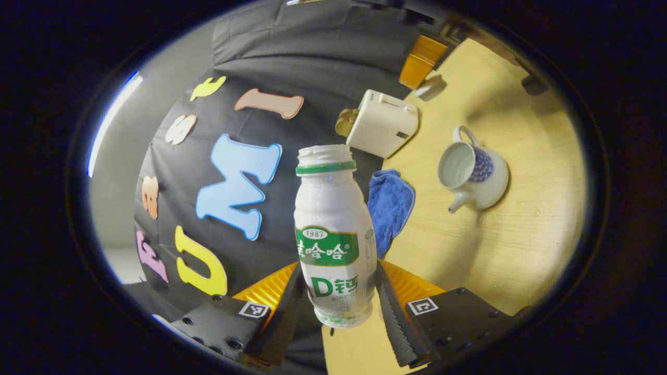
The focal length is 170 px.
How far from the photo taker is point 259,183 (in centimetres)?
55.4

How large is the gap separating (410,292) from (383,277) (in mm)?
29

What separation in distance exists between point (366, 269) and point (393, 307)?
0.040 m

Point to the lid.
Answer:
(430,87)

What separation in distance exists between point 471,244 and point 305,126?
652mm

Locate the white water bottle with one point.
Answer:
(333, 235)

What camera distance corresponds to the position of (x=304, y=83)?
64.3 cm

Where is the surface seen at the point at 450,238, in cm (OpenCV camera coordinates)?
(17.2, 8.0, 19.4)

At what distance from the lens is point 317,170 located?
0.306 ft

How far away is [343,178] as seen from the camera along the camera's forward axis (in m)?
0.097

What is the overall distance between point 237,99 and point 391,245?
3.048 feet

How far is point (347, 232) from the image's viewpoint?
0.304ft

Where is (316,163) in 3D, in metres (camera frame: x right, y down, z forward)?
(-0.010, -0.017, 0.094)

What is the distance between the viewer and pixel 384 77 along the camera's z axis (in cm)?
59.5

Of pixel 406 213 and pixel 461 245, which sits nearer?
pixel 461 245

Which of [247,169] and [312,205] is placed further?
[247,169]

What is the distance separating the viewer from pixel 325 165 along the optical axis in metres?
0.093

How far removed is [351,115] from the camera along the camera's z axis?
458 millimetres

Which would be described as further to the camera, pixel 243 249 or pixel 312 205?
pixel 243 249
